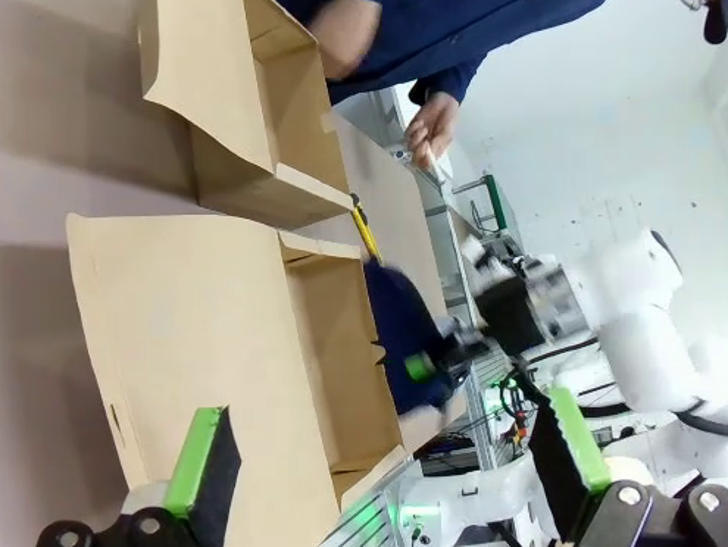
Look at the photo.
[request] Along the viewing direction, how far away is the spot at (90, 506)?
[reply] 29.5 cm
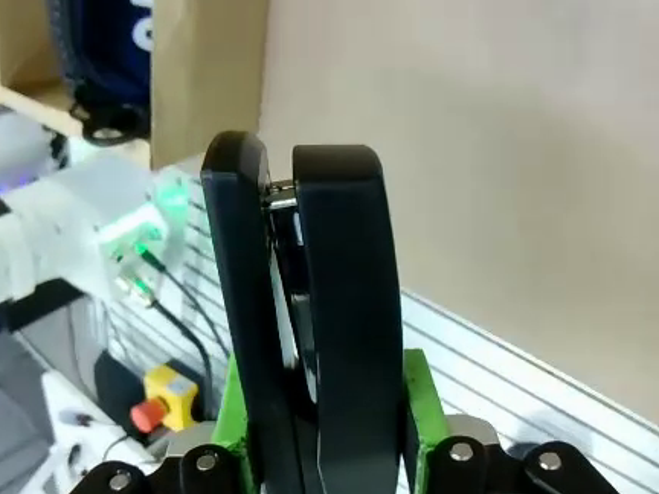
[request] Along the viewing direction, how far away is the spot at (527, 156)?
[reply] 25.5 cm
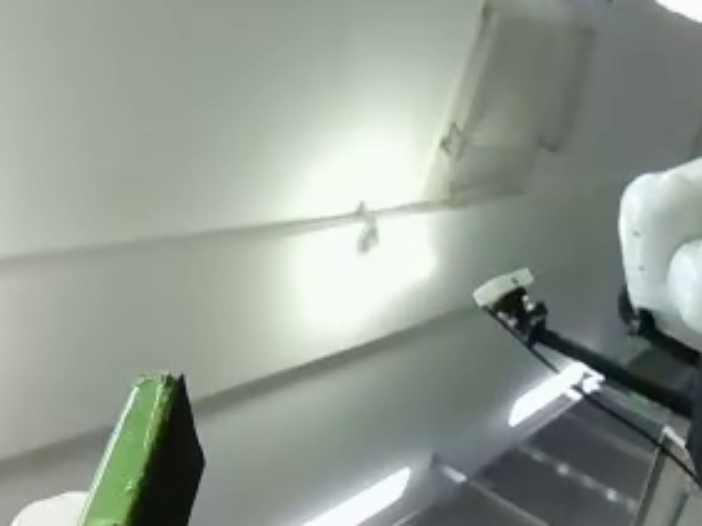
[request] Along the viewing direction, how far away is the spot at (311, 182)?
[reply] 268.2 cm
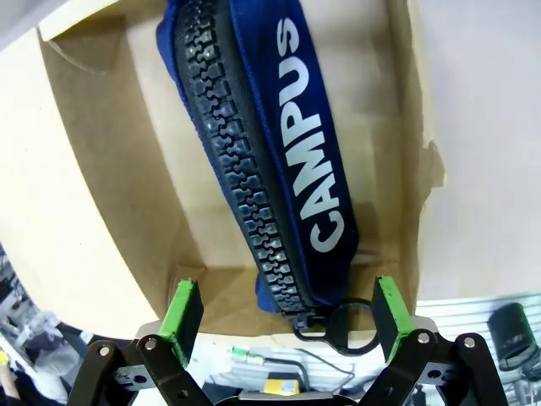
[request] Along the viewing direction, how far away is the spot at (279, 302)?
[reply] 16.6 cm
